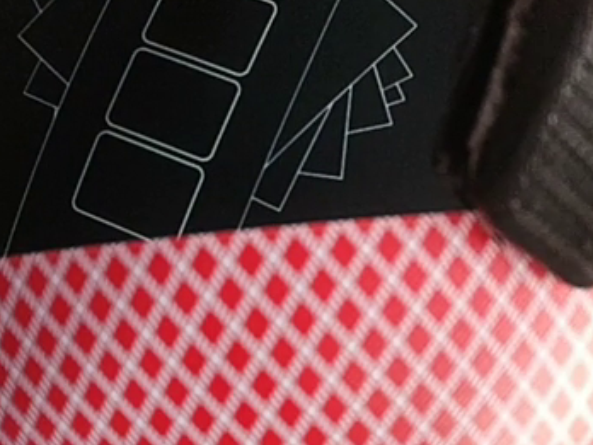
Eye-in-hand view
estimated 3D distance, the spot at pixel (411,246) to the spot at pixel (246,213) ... 172mm.
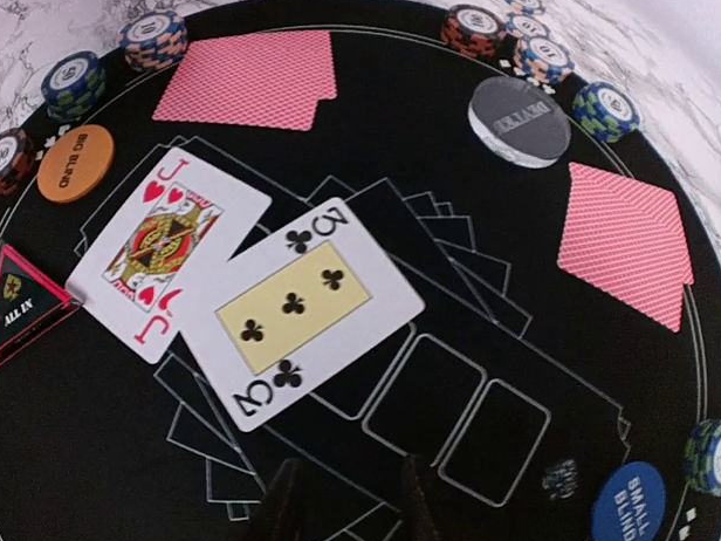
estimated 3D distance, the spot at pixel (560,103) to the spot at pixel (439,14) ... 104mm.
